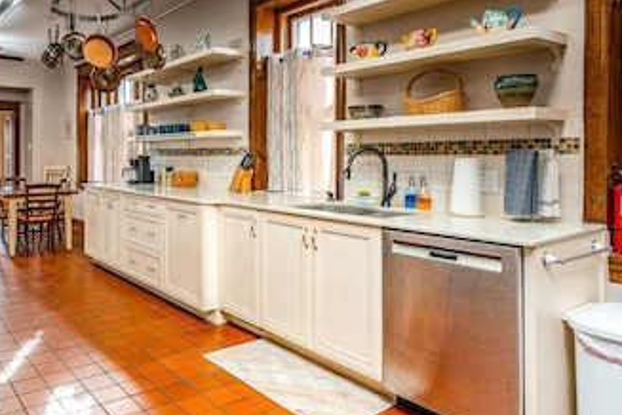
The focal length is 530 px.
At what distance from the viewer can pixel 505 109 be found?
2.61 meters

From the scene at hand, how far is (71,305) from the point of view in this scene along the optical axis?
375 cm

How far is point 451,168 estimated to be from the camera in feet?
10.1

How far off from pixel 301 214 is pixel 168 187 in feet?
7.68

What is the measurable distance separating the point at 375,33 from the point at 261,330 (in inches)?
76.8

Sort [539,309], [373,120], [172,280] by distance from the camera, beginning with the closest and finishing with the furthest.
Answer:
[539,309]
[373,120]
[172,280]

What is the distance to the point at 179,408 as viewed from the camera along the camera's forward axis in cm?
241

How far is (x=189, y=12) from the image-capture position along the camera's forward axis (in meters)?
4.80

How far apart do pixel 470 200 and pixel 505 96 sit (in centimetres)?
52

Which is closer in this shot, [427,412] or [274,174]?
[427,412]

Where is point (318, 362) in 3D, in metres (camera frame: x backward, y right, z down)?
(-3.01, 0.01, 0.83)

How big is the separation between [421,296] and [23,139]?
26.2ft

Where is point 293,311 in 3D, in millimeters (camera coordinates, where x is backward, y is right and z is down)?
(-3014, -124, 562)

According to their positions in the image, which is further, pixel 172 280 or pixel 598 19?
pixel 172 280

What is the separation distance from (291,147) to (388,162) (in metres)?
0.87

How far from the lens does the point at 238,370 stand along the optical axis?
113 inches

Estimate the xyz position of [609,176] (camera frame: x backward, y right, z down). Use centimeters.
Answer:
(-257, 122, -15)

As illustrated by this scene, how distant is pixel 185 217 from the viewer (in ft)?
12.0

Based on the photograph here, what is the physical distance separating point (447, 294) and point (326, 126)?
53.9 inches

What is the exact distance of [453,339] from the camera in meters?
2.33

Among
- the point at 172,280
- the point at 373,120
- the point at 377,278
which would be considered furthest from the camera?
the point at 172,280

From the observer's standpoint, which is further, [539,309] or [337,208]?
[337,208]

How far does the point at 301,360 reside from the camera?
304cm
